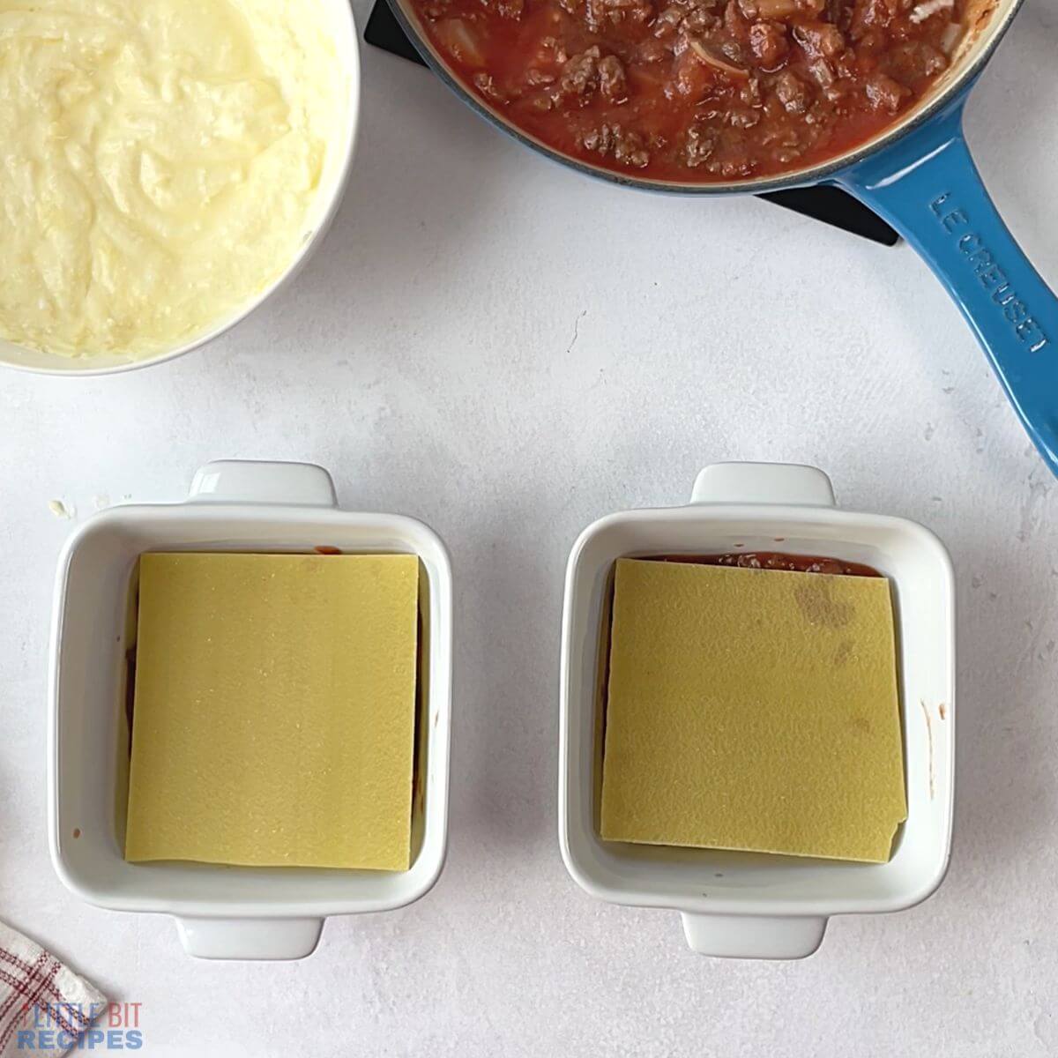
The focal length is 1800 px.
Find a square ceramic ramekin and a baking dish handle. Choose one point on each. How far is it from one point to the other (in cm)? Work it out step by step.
Square ceramic ramekin: at (102, 711), depth ≈ 62.1 cm
Baking dish handle: at (263, 483), depth ≈ 61.1 cm
Difference in the image plane ≈ 9.6 cm
Depth difference = 62.1 − 61.1 = 1.0 cm
Total distance = √(difference in the image plane² + depth difference²) = √(9.6² + 1.0²) = 9.7 cm
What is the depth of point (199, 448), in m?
0.65
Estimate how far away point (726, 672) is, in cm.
61.8
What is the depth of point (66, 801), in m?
0.60
